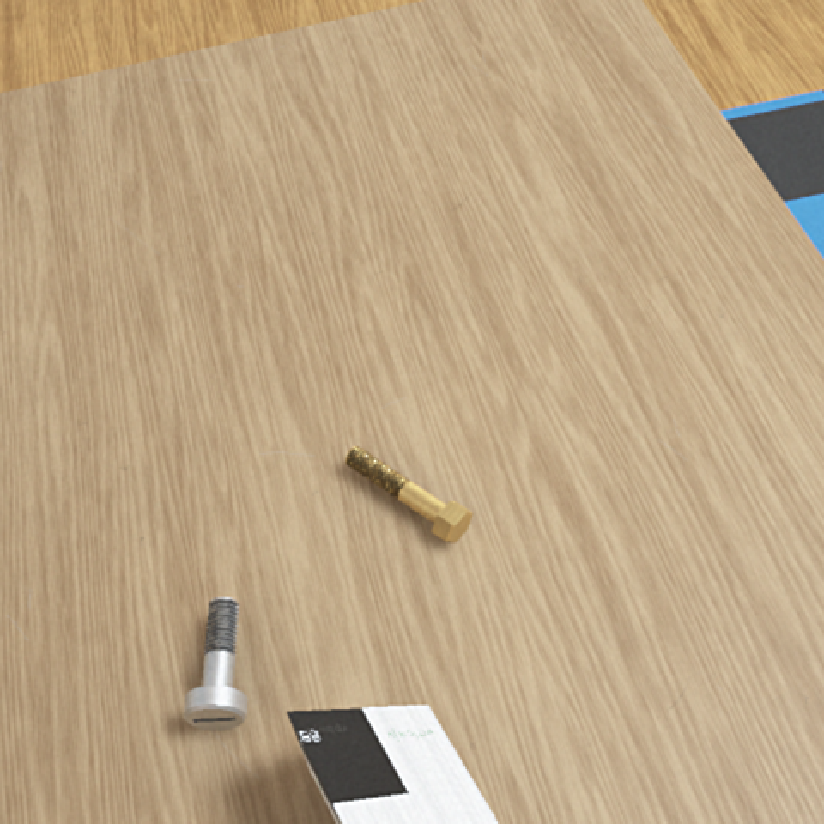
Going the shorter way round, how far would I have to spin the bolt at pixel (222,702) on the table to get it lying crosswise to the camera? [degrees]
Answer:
89°
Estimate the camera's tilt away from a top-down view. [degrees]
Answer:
37°
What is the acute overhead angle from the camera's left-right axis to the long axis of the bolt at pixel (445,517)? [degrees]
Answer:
40°
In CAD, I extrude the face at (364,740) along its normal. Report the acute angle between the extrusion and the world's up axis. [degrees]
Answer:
48°
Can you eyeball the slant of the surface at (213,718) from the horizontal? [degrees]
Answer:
90°
